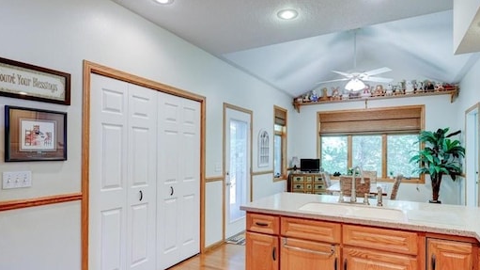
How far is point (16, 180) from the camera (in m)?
1.95
